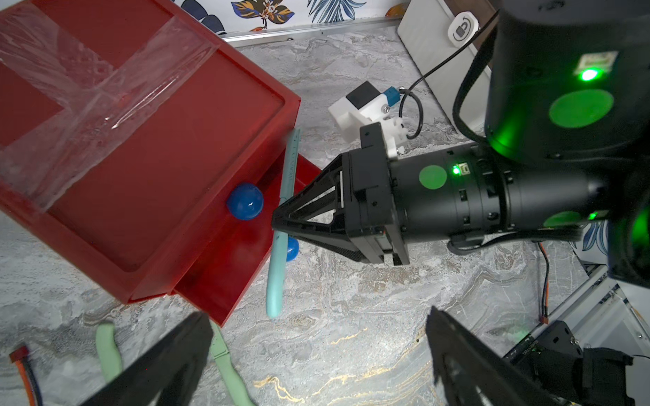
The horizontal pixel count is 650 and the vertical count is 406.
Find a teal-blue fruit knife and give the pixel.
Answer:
(277, 281)

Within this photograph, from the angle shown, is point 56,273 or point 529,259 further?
point 529,259

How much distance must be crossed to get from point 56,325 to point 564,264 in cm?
88.8

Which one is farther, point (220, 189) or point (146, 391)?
point (220, 189)

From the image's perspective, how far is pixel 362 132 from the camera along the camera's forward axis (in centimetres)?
16.5

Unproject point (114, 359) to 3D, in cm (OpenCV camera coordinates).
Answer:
(-26.3, 18.3, 29.6)

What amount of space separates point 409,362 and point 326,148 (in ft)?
1.210

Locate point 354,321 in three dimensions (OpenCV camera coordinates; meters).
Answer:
(0.046, 0.176, 0.381)

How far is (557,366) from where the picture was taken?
40.0 centimetres

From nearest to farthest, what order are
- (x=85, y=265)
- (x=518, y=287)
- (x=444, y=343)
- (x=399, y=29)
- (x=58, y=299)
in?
(x=444, y=343) < (x=85, y=265) < (x=58, y=299) < (x=518, y=287) < (x=399, y=29)

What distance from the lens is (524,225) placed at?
0.454ft

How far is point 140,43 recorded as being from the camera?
0.597ft

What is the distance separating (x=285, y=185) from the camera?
8.41 inches

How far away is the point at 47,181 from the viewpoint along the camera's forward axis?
143 mm

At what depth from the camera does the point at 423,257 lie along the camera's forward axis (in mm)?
443

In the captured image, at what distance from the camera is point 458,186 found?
0.144m

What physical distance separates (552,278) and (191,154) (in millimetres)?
692

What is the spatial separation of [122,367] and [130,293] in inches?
9.90
